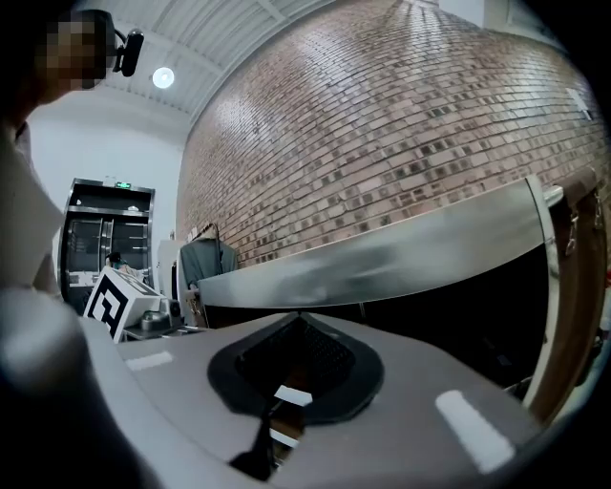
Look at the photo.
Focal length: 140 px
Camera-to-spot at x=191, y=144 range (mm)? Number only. 2498
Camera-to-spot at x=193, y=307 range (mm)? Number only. 476
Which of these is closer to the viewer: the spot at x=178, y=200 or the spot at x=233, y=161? spot at x=233, y=161
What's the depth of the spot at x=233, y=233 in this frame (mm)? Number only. 1195
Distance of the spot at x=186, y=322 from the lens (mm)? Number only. 646
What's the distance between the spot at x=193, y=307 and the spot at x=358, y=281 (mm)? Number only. 636
